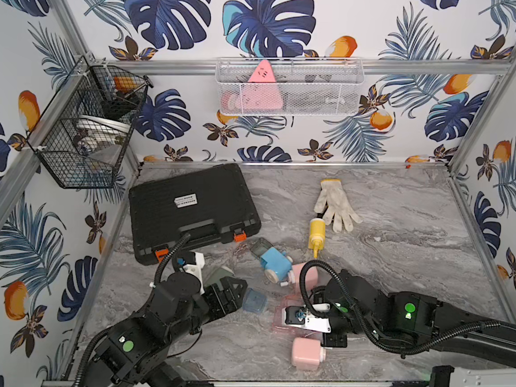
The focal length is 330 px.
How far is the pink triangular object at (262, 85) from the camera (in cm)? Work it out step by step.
Physical size ≈ 12.8 cm
Endpoints: (262, 61), (262, 109)
Apparent size = 109 − 61 = 48 px
Distance = focal length × physical size / apparent size = 330 × 12.8 / 48 = 88.0 cm
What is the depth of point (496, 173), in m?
1.041
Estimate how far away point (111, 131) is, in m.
0.818
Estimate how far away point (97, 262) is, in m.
1.037
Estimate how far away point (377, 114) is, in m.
1.107
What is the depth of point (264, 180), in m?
1.200
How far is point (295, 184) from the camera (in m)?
1.192
